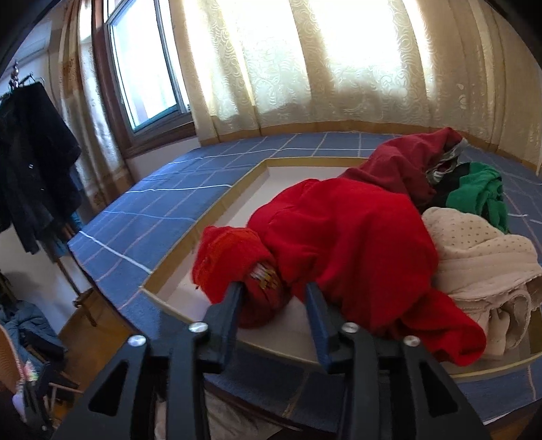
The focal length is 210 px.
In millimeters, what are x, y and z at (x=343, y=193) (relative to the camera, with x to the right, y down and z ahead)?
(46, -17, 127)

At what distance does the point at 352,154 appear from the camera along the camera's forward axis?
367 millimetres

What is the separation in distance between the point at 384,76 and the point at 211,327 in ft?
1.85

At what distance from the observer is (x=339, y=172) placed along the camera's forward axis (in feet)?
0.90

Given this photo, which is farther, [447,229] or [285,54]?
[285,54]

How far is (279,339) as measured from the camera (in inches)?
4.37

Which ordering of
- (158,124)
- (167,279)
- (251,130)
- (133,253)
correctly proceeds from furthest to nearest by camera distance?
(158,124), (251,130), (133,253), (167,279)

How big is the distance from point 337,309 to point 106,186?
5.027 feet

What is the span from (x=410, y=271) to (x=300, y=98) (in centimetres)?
54.9

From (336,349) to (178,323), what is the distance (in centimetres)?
12.7

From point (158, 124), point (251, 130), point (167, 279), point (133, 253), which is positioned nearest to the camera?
point (167, 279)

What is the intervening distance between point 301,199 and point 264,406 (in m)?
0.14

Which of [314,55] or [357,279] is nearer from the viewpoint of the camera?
[357,279]

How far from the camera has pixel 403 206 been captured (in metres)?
0.10

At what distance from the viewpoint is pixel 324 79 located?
436mm

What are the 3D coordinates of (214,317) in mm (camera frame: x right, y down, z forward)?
(-24, 41, 80)

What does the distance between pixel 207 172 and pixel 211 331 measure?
40.4cm

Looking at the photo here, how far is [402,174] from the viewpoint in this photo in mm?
149

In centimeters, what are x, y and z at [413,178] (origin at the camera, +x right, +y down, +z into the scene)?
(12.1, -3.7, 14.7)

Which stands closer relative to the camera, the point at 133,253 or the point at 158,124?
the point at 133,253

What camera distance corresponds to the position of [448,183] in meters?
0.14

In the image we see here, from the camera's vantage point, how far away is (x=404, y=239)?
0.08 metres

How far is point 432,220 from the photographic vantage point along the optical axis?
0.11m
